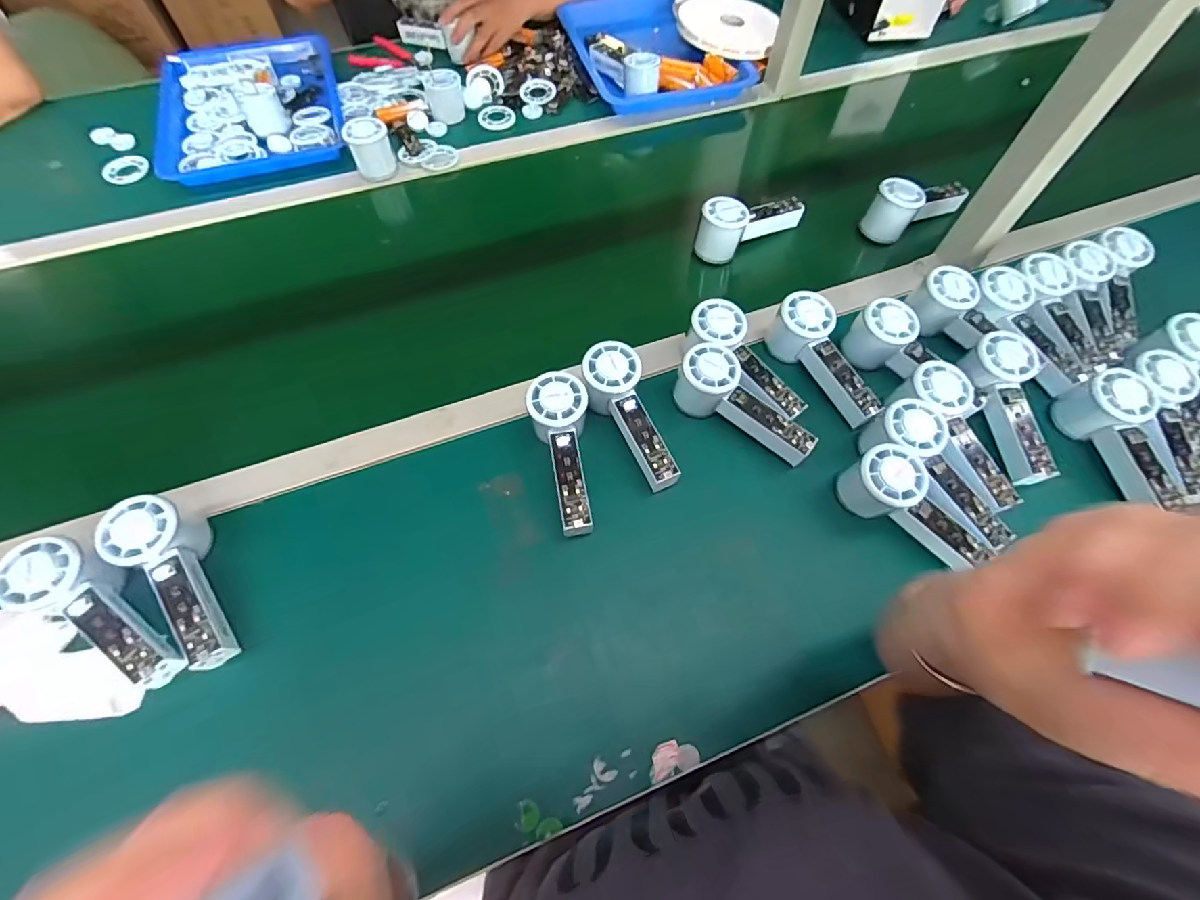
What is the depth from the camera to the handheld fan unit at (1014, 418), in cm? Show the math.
Edges: (987, 334), (1053, 478)
Real size across the view ≈ 16.1 cm
Size in pixels = √((1053 − 987)² + (478 − 334)²) = 158 px
Focal length ≈ 500 px
Depth = focal length × real size ÷ size in pixels = 500 × 16.1 ÷ 158 = 50.9 cm
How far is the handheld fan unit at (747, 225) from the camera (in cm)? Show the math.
Edges: (698, 223), (797, 225)
Real size across the view ≈ 12.9 cm
Size in pixels = √((797 − 698)² + (225 − 223)²) = 99 px
Depth = focal length × real size ÷ size in pixels = 500 × 12.9 ÷ 99 = 65.2 cm
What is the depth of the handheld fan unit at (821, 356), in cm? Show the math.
Edges: (779, 306), (881, 410)
Real size across the view ≈ 15.5 cm
Size in pixels = √((881 − 779)² + (410 − 306)²) = 146 px
Depth = focal length × real size ÷ size in pixels = 500 × 15.5 ÷ 146 = 53.1 cm
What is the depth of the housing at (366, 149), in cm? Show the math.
Edges: (359, 116), (381, 182)
Real size across the view ≈ 9.7 cm
Size in pixels = √((381 − 359)² + (182 − 116)²) = 70 px
Depth = focal length × real size ÷ size in pixels = 500 × 9.7 ÷ 70 = 69.3 cm
